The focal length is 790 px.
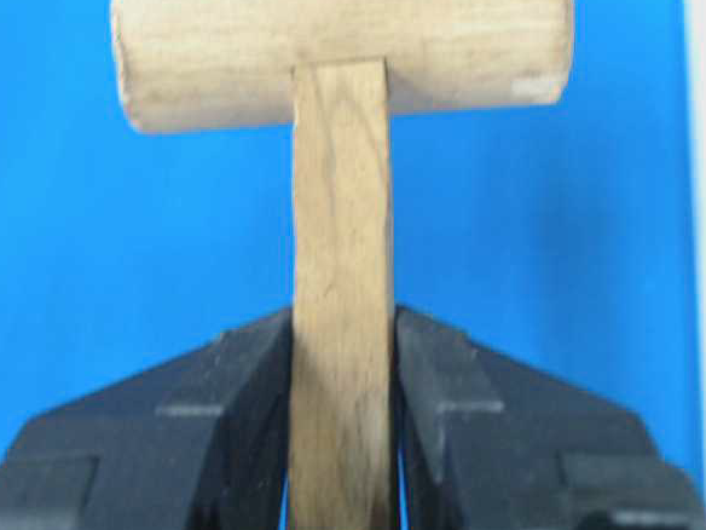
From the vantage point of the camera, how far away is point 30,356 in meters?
0.266

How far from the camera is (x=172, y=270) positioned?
273 mm

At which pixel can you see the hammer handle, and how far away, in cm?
(341, 228), 13.1 cm

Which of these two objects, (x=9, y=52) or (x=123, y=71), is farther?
(x=9, y=52)

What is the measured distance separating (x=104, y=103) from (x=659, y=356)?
0.735 feet

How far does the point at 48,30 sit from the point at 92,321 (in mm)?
141

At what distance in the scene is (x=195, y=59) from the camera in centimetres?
14.6

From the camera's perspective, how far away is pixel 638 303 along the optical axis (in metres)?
0.242

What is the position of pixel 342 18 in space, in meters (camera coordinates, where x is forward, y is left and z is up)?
(0.143, 0.002, 0.044)

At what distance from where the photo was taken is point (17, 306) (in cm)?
27.6

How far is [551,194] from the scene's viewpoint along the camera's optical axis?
26.3 centimetres

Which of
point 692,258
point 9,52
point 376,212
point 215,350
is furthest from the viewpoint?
point 9,52

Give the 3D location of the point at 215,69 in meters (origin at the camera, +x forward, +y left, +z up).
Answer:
(0.146, 0.025, 0.036)

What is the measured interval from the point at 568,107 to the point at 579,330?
0.084m

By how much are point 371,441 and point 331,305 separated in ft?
0.074

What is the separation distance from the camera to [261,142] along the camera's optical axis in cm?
29.1

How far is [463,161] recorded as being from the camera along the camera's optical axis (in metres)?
0.274

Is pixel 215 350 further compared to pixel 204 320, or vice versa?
pixel 204 320
